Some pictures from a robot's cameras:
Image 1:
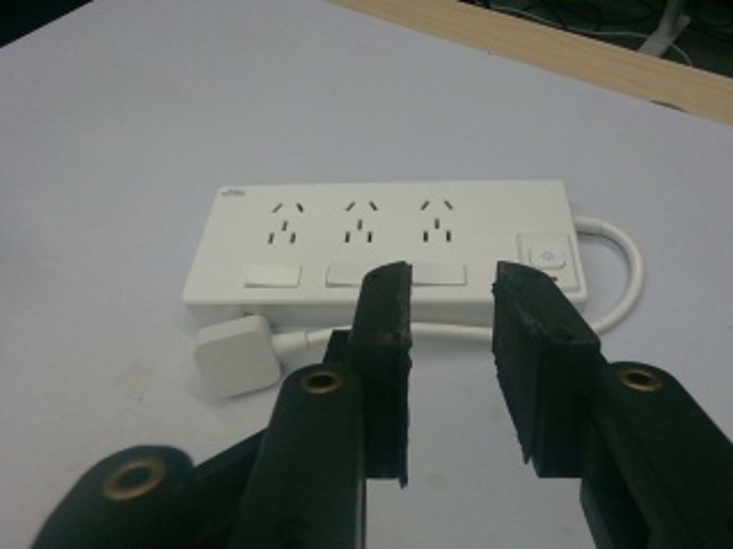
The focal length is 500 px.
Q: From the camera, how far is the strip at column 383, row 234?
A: The depth is 28.1cm.
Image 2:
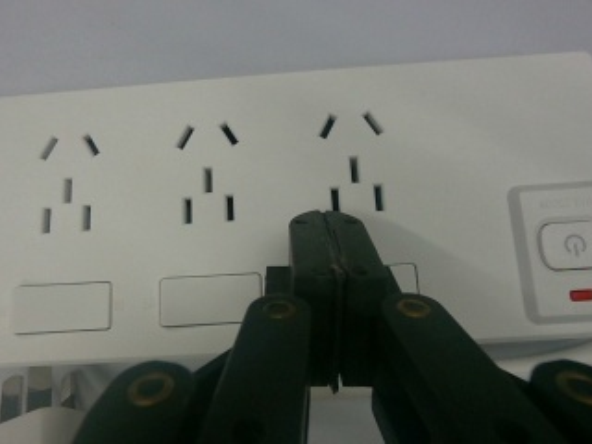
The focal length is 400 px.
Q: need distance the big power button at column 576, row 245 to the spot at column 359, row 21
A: Just about 10.9cm.
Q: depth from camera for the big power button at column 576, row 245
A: 11.2cm.
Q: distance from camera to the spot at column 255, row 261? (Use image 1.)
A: Looks like 28.2cm.
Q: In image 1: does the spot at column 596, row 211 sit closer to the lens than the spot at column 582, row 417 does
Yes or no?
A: no
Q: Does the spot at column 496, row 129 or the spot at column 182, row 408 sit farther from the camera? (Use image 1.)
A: The farther one is the spot at column 496, row 129.
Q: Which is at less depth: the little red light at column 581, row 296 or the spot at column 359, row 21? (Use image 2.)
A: The little red light at column 581, row 296, it seems.
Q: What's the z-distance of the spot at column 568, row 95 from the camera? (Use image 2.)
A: Roughly 12.1cm.
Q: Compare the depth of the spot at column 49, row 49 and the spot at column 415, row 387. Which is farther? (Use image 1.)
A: The spot at column 49, row 49 is further.
